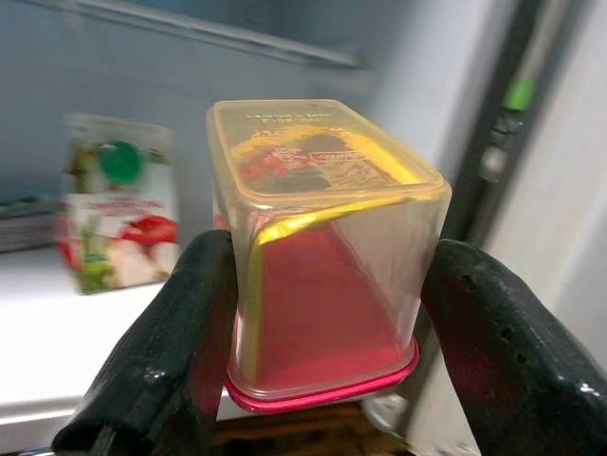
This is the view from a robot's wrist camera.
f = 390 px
[request] To grasp the plastic container near <332, 209>, what opening width is needed?
[reply] 46 millimeters
